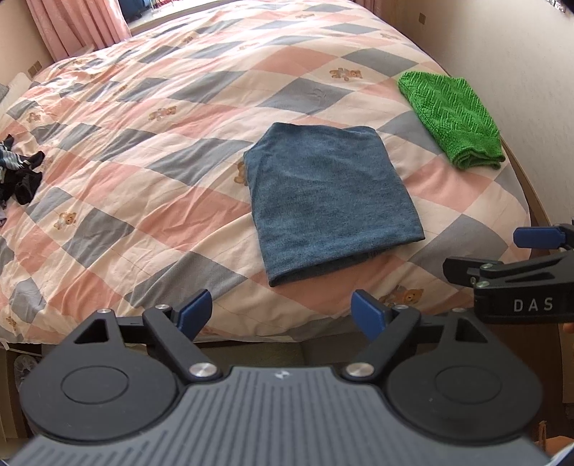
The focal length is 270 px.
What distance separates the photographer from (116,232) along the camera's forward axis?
1.434ft

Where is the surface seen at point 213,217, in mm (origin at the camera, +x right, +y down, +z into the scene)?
(-116, -17, 438)

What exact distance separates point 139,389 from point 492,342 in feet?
0.34

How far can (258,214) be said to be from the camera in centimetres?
39.2

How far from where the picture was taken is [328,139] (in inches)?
16.90

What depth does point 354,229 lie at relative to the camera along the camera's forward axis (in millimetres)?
358

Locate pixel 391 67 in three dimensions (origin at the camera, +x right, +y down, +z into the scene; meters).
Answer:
(0.293, -0.430, 0.578)

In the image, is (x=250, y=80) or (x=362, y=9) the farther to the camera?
(x=362, y=9)

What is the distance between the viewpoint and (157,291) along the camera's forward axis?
1.249 ft

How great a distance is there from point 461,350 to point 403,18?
2569 millimetres

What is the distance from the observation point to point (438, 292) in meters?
0.37

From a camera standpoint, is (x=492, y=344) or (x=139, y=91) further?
(x=139, y=91)

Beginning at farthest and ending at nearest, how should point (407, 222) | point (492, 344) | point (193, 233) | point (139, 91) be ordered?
point (139, 91) → point (193, 233) → point (407, 222) → point (492, 344)

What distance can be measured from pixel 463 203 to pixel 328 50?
20.46 inches

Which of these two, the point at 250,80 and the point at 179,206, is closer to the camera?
the point at 179,206

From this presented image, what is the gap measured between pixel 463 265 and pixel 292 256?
229 mm

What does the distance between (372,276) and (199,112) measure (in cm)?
52.8

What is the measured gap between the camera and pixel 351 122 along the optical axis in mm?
506

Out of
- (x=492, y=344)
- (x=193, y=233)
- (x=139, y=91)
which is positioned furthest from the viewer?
(x=139, y=91)

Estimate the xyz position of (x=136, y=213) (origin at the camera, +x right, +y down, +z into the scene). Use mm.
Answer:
(-274, -28, 448)

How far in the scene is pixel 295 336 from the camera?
413 mm

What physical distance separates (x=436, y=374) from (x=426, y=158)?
0.49 metres

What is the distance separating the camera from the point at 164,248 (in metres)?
0.42
